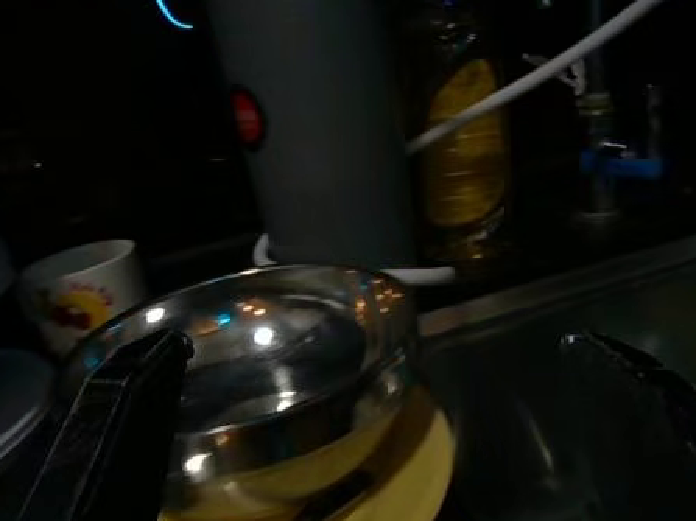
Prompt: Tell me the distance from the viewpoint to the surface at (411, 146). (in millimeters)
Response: 509 millimeters.

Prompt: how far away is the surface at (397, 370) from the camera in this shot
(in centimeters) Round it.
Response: 27 centimeters.

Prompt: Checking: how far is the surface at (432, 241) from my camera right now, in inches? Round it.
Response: 22 inches.

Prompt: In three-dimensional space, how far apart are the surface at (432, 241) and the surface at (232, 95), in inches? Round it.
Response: 8 inches.

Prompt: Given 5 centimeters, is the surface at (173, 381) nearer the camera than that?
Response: No.

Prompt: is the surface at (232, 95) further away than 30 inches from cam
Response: No.

